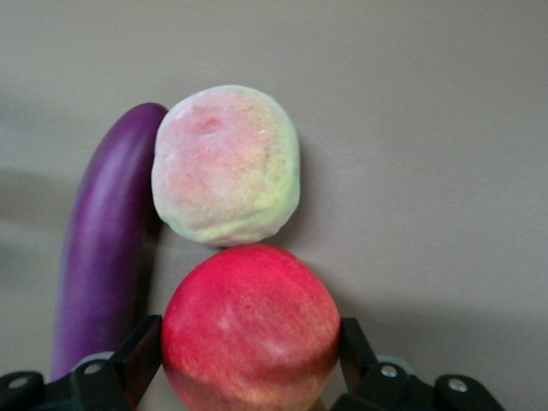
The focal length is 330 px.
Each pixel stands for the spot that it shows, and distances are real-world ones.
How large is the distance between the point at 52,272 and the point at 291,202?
0.563ft

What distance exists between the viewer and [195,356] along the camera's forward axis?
0.123 metres

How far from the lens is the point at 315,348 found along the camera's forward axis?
127mm

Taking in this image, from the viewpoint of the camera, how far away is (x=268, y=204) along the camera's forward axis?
0.471ft

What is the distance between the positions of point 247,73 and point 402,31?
10.0 cm

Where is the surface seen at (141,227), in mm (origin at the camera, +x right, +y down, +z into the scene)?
(-75, 11, 183)

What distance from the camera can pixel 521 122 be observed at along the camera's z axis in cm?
18.6

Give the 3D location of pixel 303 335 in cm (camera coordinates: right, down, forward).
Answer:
(1.0, 4.9, 12.6)

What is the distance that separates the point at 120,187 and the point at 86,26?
0.147m

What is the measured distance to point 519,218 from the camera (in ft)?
0.588

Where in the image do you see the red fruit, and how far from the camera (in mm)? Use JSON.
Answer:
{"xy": [250, 329], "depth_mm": 123}

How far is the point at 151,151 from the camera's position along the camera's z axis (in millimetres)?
180

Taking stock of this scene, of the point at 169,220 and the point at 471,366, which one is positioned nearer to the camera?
the point at 169,220

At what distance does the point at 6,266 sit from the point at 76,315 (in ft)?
0.322

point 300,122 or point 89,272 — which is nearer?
point 89,272

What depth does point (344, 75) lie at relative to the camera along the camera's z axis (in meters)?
0.205

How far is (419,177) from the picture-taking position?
0.190 m

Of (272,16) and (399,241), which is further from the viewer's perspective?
(272,16)
